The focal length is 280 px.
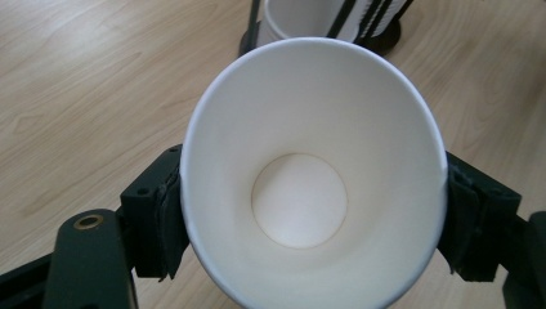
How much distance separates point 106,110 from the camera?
21.8cm

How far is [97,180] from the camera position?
7.66 inches

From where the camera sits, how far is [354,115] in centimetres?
10.1

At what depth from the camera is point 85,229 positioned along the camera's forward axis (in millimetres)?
63

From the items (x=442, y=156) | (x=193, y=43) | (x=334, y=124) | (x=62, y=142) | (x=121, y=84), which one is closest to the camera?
(x=442, y=156)

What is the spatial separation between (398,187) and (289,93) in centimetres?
4.9

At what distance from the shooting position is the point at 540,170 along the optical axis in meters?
0.274

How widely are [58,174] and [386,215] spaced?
0.692 feet

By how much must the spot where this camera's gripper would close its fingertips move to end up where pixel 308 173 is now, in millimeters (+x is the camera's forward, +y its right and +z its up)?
(24, 7, -3)

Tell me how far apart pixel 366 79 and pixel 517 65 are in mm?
381

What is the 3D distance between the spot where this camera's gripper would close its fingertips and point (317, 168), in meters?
0.026

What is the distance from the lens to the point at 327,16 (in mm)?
181

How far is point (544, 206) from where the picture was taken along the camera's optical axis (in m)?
0.256

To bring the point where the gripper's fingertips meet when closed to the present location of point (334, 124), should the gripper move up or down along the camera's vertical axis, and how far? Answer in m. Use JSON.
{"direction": "up", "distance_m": 0.018}

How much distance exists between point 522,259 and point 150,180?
9.0 centimetres

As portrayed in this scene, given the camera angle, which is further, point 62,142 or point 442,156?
point 62,142

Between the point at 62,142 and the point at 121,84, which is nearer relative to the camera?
the point at 62,142

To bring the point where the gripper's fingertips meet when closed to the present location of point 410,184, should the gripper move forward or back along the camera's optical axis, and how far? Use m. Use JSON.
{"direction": "back", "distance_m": 0.024}

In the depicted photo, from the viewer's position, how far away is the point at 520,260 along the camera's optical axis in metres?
0.063

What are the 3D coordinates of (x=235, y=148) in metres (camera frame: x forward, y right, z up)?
(0.102, -0.013, 0.002)

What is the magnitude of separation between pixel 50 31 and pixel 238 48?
16.3 centimetres

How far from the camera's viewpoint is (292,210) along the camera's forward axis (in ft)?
0.428

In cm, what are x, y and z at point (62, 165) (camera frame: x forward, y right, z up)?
(19.5, -14.7, -0.8)

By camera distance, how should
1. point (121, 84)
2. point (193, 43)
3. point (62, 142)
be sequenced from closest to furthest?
point (62, 142)
point (121, 84)
point (193, 43)

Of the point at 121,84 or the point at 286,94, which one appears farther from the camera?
the point at 121,84

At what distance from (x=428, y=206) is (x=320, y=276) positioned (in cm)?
3.9

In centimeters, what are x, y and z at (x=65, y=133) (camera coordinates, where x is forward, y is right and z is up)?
(20.5, -15.3, 1.5)
